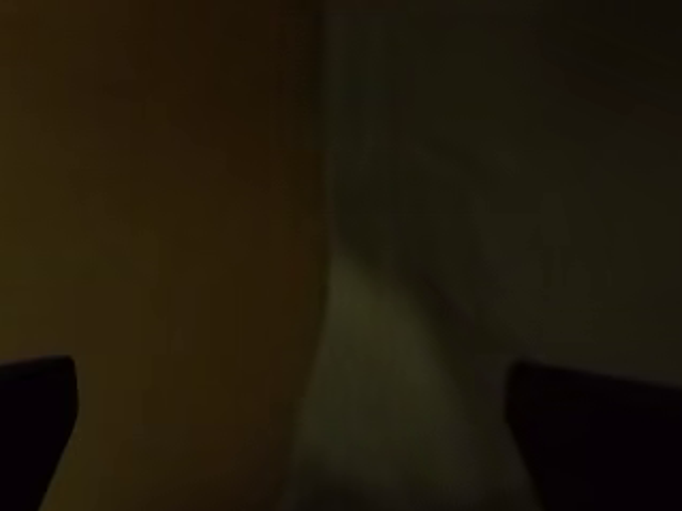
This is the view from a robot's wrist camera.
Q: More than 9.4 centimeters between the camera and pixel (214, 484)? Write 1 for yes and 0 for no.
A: 1
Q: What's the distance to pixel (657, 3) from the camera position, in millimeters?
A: The camera is 193 millimeters from pixel (657, 3).
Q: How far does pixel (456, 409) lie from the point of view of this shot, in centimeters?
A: Around 20.6 centimeters.
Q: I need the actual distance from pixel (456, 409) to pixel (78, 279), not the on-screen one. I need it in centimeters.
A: The distance is about 10.9 centimeters.
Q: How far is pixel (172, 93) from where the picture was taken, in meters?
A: Maybe 0.171 meters.
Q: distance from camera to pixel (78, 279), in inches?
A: 7.0 inches from the camera.
